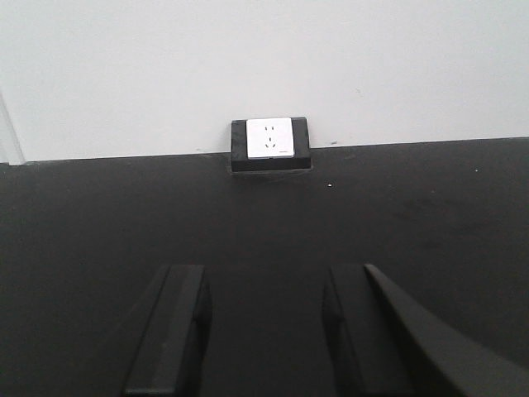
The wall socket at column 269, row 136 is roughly 8.6 cm across.
